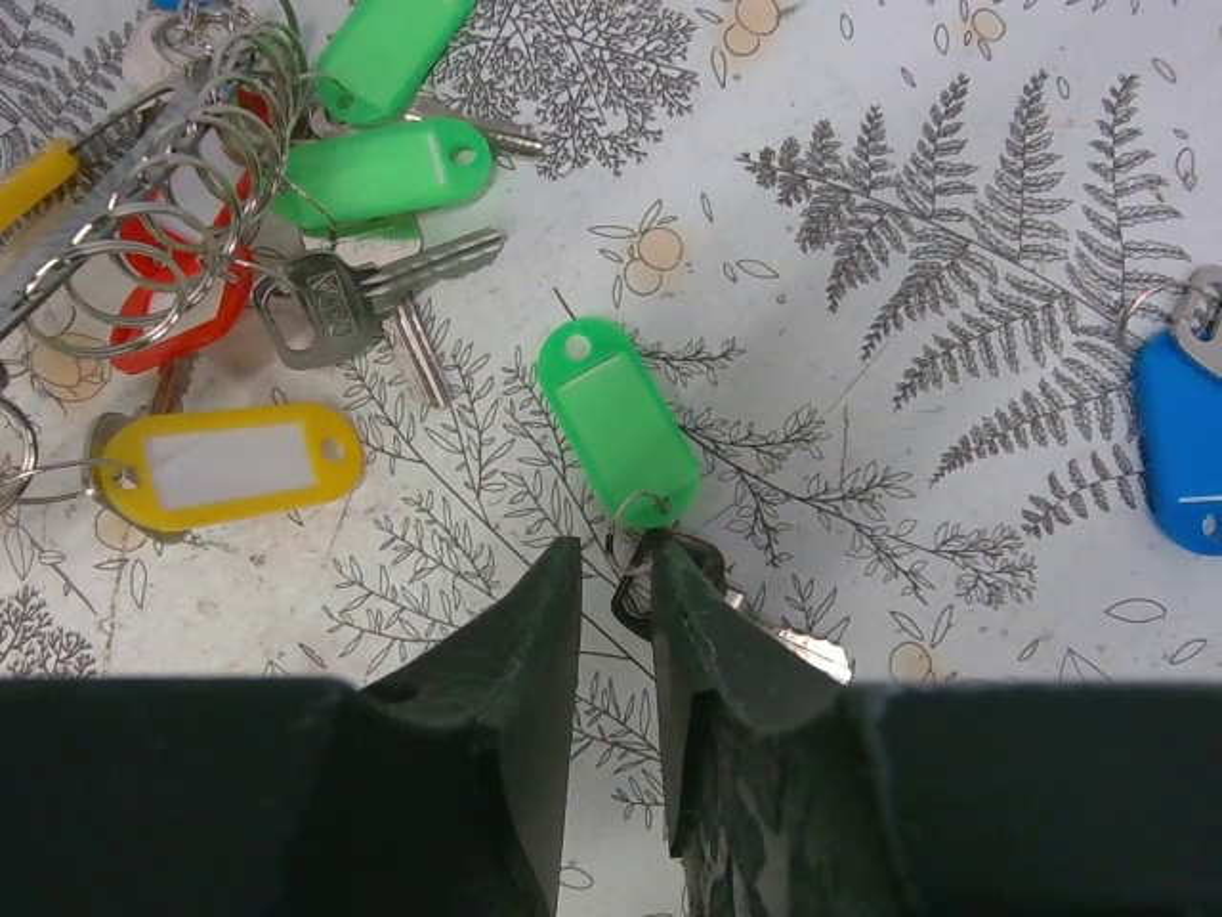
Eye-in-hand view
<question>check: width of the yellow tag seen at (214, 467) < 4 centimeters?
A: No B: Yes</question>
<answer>B</answer>
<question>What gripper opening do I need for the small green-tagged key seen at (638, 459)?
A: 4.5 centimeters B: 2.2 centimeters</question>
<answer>B</answer>
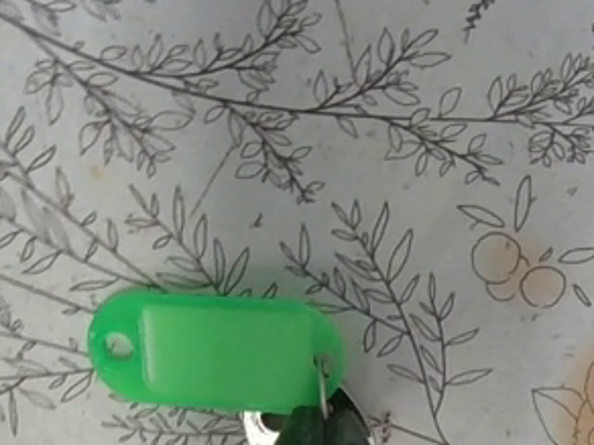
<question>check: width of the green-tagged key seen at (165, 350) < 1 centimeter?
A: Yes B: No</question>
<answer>B</answer>
